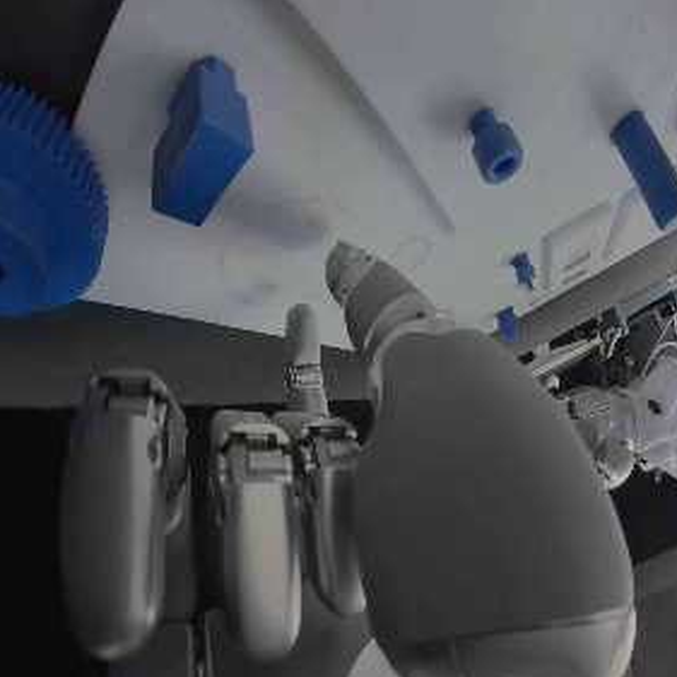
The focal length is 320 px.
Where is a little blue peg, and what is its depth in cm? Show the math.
Pixel: (495, 148)
Endpoints: (476, 111), (508, 176)
Span in pixels = sqrt((508 - 476)^2 + (176 - 111)^2) = 72 px
Physical span ≈ 1.7 cm
Depth = focal length * physical span / span in pixels = 320 * 1.7 / 72 = 7.6 cm
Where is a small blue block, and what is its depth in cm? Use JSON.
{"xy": [198, 138], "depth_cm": 4.6}
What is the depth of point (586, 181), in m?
0.12
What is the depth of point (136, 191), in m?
0.07
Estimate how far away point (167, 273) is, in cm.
10.7
